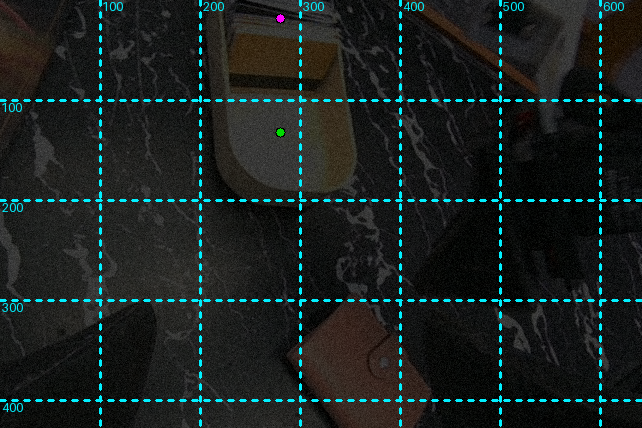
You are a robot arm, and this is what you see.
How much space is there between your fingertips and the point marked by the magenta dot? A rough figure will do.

11 inches

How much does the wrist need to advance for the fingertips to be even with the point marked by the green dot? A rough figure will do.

9 inches

